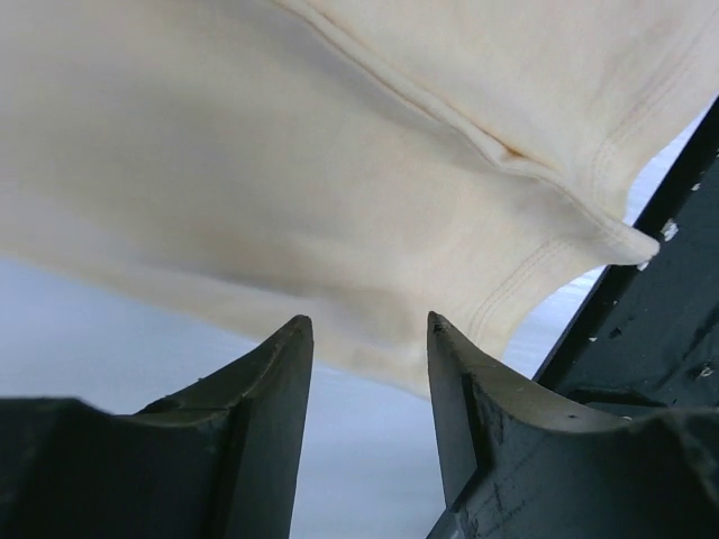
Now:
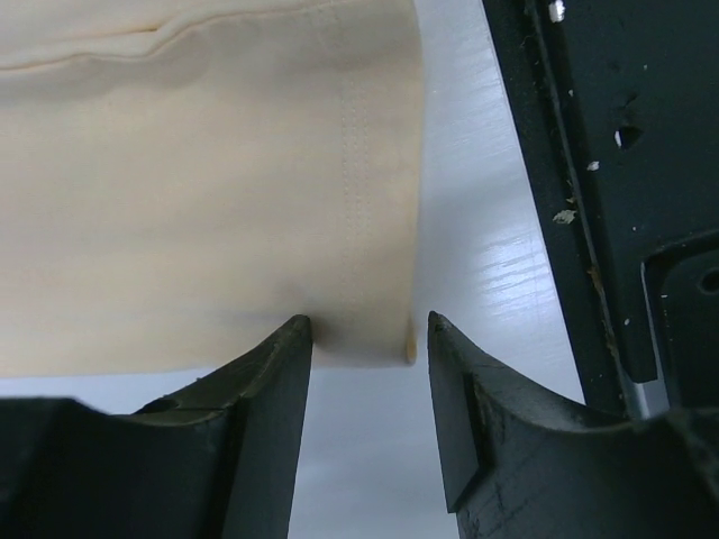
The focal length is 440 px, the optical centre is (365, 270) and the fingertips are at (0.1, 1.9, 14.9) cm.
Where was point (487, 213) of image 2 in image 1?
[529, 335]
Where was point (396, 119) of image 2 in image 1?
[554, 275]
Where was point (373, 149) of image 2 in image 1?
[528, 282]
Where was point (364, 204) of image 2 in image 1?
[497, 304]
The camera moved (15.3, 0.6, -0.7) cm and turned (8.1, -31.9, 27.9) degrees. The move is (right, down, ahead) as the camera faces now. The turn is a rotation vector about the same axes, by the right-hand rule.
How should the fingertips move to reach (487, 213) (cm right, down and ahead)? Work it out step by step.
Same point in image 1: (529, 335)
Lens distortion: small
Without the rotation = (529, 335) rotated by (-8.1, 31.9, -27.9) degrees = (977, 235)
Disparity in x = 977 − 487 = 490 px
Pixels from centre = 977 − 365 = 612 px
Depth = (focal length × move right − pixels from centre × move ahead) / disparity = (440 × 15.3 − 612 × (-0.7)) / 490 = (6732 − (-428.4)) / 490 = 7160.4 / 490 = 14.6 cm
Right of the camera = (x − centre x) × depth / focal length = (487 − 365) × 14.6 / 440 = 4.0 cm
Down from the camera = (y − centre y) × depth / focal length = (213 − 270) × 14.6 / 440 = -1.9 cm
From the fingertips = (right, down, depth) − fingertips = (4.0, -1.9, 14.6) − (0.1, 1.9, 14.9) = (3.9, -3.8, -0.3) cm
Is that point where the fingertips would close? no
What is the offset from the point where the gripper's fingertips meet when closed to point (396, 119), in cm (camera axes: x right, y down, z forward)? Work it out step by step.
Same point in image 1: (554, 275)
Lens distortion: small
Without the rotation = (554, 275) rotated by (-8.1, 31.9, -27.9) degrees = (960, 134)
Disparity in x = 960 − 396 = 564 px
Pixels from centre = 960 − 365 = 595 px
Depth = (focal length × move right − pixels from centre × move ahead) / disparity = (440 × 15.3 − 595 × (-0.7)) / 564 = (6732 − (-416.5)) / 564 = 7148.5 / 564 = 12.7 cm
Right of the camera = (x − centre x) × depth / focal length = (396 − 365) × 12.7 / 440 = 0.9 cm
Down from the camera = (y − centre y) × depth / focal length = (119 − 270) × 12.7 / 440 = -4.4 cm
From the fingertips = (right, down, depth) − fingertips = (0.9, -4.4, 12.7) − (0.1, 1.9, 14.9) = (0.8, -6.3, -2.2) cm
Is that point where the fingertips would close? no
